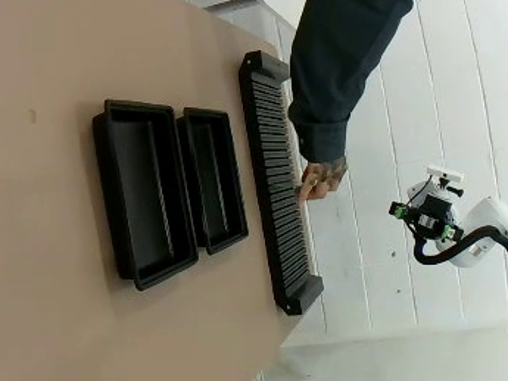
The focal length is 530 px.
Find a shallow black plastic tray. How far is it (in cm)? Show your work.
Pixel: (136, 134)
Opposite edges: (129, 101), (160, 281)
Span in the image = √((160 - 129)² + (281 - 101)²) = 183 px
Physical span ≈ 19.2 cm
Depth = focal length × physical span / span in the image = 530 × 19.2 / 183 = 55.6 cm
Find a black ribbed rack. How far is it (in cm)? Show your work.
Pixel: (296, 289)
Opposite edges: (260, 52), (301, 314)
Span in the image = √((301 - 260)² + (314 - 52)²) = 265 px
Physical span ≈ 47.7 cm
Depth = focal length × physical span / span in the image = 530 × 47.7 / 265 = 95.4 cm
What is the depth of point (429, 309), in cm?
210.6
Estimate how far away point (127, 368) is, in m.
0.52
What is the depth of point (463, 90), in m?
1.94
